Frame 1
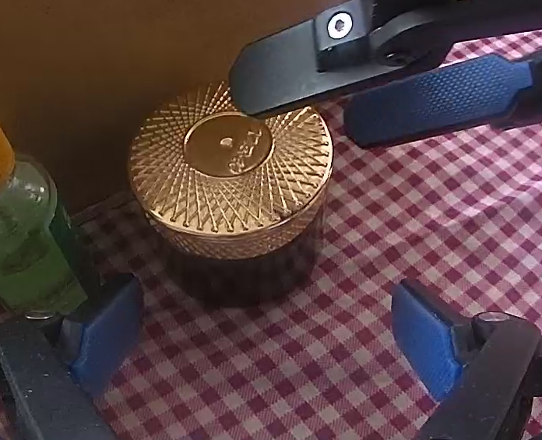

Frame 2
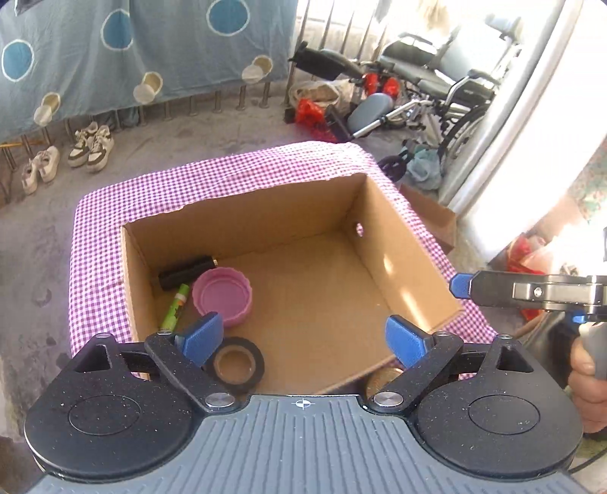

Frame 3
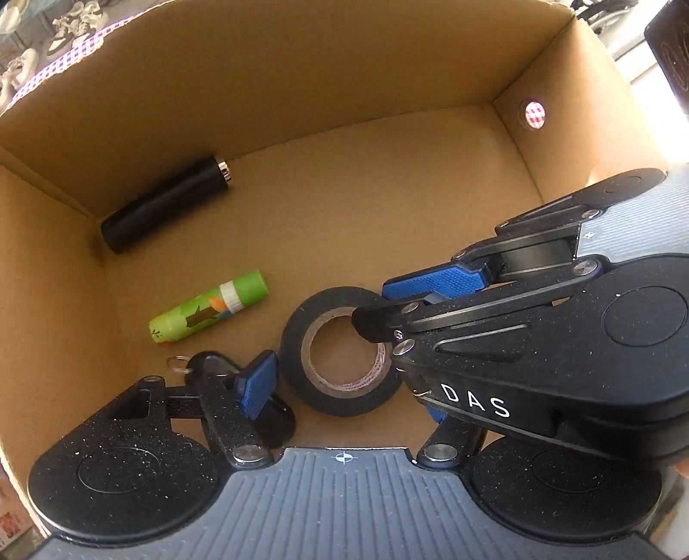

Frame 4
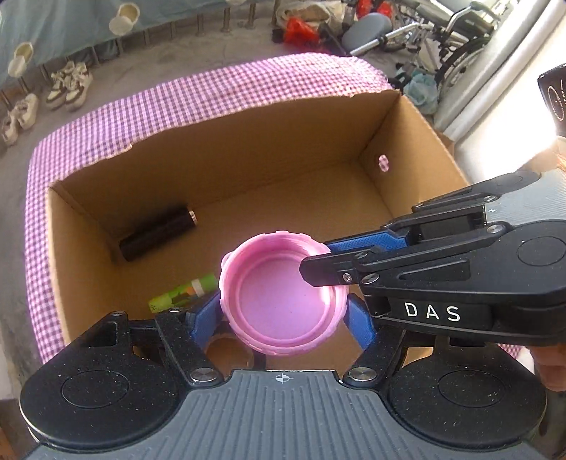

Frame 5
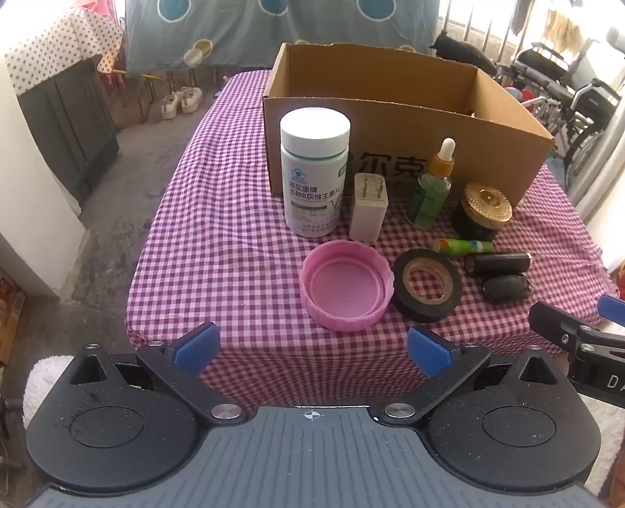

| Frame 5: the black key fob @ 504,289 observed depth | 22 cm |
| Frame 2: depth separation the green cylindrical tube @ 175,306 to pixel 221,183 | 15 cm |
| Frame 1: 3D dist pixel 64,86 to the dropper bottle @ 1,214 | 4 cm |
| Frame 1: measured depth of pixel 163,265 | 18 cm |
